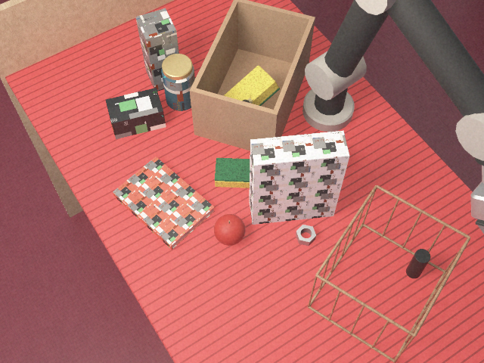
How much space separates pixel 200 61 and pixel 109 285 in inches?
35.37

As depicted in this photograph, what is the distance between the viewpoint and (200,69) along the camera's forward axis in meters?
1.45

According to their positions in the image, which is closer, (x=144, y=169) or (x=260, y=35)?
(x=144, y=169)

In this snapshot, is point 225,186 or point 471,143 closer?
point 471,143

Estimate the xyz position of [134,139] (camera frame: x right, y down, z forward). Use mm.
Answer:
(-257, -101, 1564)

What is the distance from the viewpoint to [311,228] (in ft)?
4.66

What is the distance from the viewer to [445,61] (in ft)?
3.78

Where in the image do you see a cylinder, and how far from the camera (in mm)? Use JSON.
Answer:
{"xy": [417, 263], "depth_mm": 1321}

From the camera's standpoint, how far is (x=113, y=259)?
4.619 feet

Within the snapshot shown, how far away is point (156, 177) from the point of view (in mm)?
1487

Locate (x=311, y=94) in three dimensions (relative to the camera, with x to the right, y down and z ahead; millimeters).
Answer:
(169, -213, 1589)

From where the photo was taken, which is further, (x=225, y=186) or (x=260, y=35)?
(x=260, y=35)

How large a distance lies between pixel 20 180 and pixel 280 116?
1320 mm

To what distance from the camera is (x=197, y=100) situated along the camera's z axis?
4.741 feet

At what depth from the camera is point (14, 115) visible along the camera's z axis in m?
2.55

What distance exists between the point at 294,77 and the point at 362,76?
153 millimetres

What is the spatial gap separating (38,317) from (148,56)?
1059 mm

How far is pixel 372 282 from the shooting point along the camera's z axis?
1380mm
